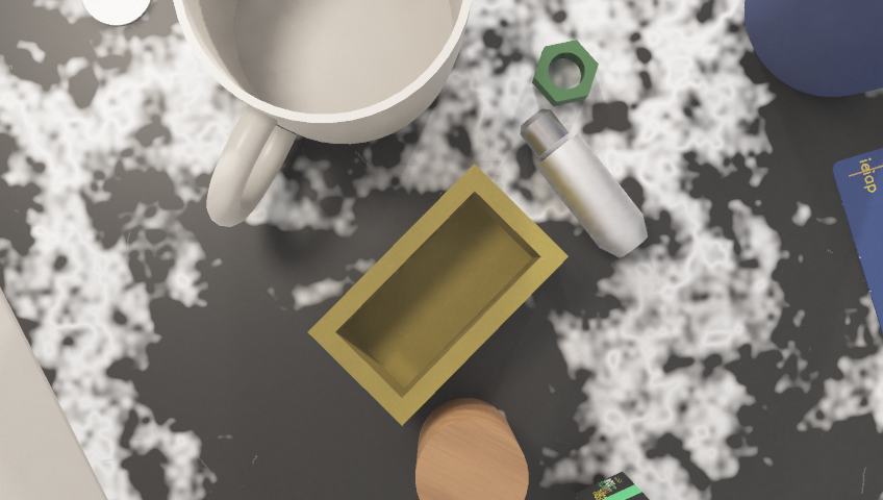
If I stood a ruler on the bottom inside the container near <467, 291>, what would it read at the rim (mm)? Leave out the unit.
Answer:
30
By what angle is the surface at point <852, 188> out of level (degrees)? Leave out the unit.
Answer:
0
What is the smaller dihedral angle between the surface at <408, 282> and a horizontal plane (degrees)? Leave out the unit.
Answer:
0
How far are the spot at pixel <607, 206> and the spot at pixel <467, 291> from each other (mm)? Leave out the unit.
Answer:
55
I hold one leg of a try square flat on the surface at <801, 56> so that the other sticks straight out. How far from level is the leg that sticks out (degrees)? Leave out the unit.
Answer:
3
